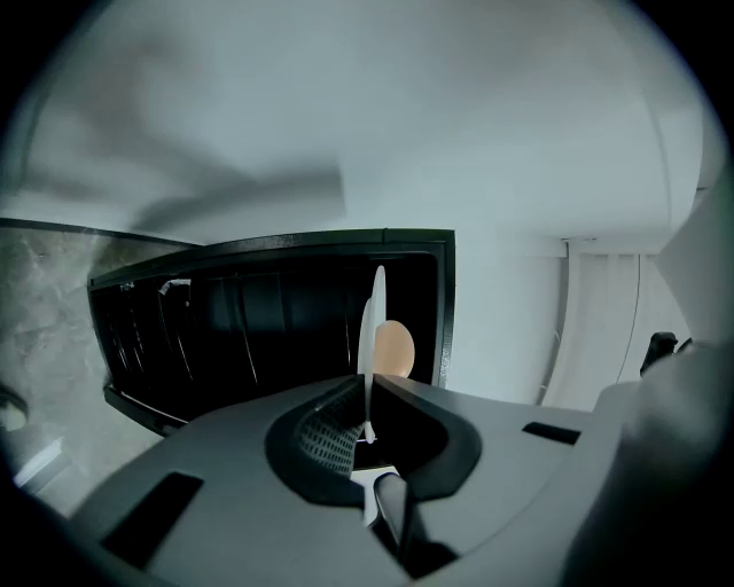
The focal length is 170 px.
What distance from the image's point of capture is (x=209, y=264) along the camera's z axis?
0.710ft

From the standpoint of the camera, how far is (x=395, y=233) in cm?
23.8

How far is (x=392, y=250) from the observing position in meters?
0.241

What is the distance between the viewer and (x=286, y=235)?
22.4 cm

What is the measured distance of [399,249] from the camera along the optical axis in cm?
24.2

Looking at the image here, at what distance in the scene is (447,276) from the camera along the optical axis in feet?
0.827

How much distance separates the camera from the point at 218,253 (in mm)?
215

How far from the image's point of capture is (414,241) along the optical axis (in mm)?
242

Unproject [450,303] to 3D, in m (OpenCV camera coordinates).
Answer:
(0.130, 0.016, 0.255)

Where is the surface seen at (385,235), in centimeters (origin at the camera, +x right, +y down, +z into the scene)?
(2.7, -8.1, 23.6)

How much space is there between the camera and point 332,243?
9.06 inches

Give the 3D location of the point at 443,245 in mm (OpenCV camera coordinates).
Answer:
(116, -72, 247)
